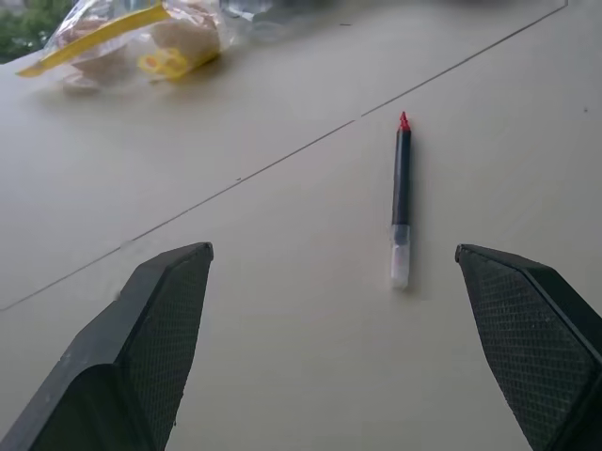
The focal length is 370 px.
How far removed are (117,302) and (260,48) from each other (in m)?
0.334

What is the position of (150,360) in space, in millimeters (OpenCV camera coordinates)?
(-26, 24, 65)

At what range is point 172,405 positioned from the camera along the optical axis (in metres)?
0.072

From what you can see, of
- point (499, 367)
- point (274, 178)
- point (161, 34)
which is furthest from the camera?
point (161, 34)

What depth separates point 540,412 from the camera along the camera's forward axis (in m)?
0.067

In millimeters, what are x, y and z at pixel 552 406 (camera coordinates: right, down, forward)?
(44, 32, 64)

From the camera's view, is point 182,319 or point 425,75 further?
point 425,75

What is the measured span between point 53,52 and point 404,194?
13.40 inches

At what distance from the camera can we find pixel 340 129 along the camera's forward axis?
0.244 m

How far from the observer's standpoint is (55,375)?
0.054 m

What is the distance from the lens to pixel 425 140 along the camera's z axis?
0.738 feet

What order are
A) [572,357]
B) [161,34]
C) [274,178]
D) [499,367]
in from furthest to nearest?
[161,34] > [274,178] > [499,367] > [572,357]

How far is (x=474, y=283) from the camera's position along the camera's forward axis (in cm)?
9.3

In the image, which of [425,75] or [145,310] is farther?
[425,75]

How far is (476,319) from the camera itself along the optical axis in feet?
0.301

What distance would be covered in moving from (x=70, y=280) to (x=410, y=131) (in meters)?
0.216

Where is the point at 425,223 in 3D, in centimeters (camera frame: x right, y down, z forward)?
(6.3, -0.2, 18.8)

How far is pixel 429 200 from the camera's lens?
0.642 ft

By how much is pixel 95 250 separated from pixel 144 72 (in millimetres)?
200

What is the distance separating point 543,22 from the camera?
0.290 meters

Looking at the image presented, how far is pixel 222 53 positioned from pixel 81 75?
0.134 m

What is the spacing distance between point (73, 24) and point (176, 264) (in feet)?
1.125

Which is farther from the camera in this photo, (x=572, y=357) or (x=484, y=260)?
(x=484, y=260)
